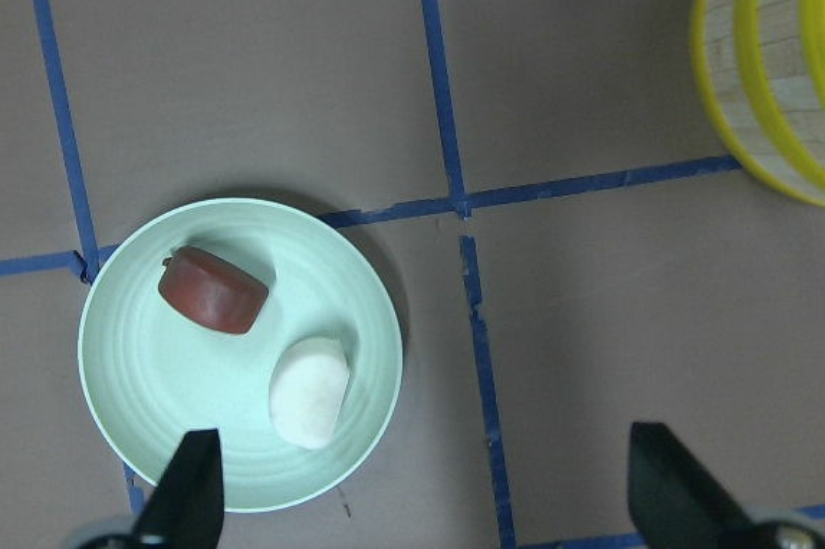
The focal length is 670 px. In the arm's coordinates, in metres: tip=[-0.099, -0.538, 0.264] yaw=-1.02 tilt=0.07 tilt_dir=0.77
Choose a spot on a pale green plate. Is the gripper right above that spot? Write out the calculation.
Pale green plate: at (161, 375)
Where the gripper would land: (398, 278)
Error right in the picture ≈ -0.155 m
Error up in the picture ≈ -0.061 m
Picture right, in the arm's axes = (cos(yaw), sin(yaw)) = (cos(-1.02), sin(-1.02)) = (0.523, -0.852)
Picture up, in the arm's axes = (-sin(yaw), cos(yaw)) = (0.852, 0.523)
Move = error right * picture right + error up * picture up = -0.155 * (0.523, -0.852) + (-0.061) * (0.852, 0.523) = (-0.133, 0.100) m
New position = tip + move = (-0.099, -0.538) + (-0.133, 0.100) = (-0.232, -0.438) m
Distance to move = sqrt((-0.133)^2 + 0.100^2) = 0.166 m
Lined up (within 0.02 m)? 0.166 >= 0.02, so no
